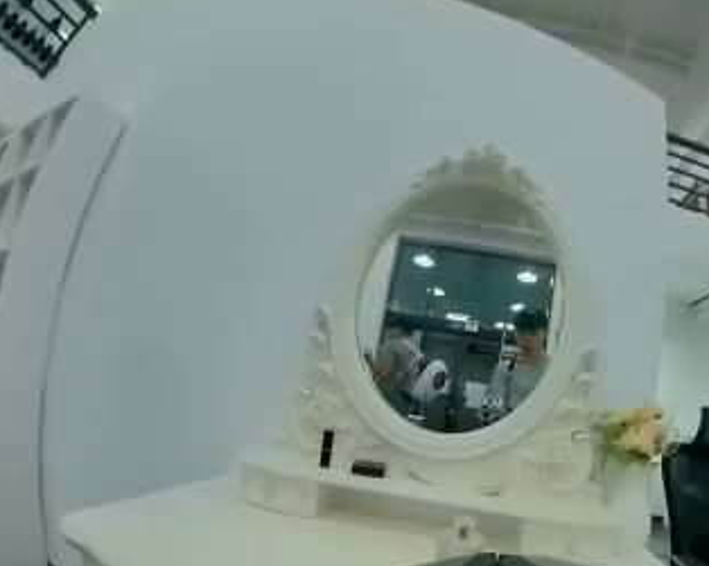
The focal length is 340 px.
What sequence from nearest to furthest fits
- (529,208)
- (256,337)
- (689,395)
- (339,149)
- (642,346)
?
(642,346) → (529,208) → (256,337) → (339,149) → (689,395)

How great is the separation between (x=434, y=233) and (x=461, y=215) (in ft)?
0.251

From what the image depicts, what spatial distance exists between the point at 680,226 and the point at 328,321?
275.5cm

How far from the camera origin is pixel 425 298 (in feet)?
2.528

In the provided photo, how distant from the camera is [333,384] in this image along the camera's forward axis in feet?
2.396

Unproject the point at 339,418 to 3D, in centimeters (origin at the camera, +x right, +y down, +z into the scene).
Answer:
(-4.2, 27.7, 70.5)

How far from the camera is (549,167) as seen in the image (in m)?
0.760

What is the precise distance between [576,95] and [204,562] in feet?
4.248

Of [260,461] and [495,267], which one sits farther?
[495,267]

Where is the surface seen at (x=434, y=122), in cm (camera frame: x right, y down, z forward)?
(18.2, -42.7, 90.4)

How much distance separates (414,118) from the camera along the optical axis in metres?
0.930

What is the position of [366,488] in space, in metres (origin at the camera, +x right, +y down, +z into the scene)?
(0.000, 0.344, 0.531)

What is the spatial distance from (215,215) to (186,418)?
549 millimetres

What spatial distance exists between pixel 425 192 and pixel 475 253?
0.597 feet

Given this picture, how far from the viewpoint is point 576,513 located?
16.12 inches

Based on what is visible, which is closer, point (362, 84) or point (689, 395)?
point (362, 84)

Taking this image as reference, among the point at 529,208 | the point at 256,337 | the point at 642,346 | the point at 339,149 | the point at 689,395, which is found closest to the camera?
the point at 642,346

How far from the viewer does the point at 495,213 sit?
30.26 inches

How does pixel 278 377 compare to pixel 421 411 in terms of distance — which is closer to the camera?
pixel 421 411

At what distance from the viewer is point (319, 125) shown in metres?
1.035

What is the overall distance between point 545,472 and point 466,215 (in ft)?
1.978

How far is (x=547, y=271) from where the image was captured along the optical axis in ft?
2.249

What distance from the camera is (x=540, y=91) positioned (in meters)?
0.860
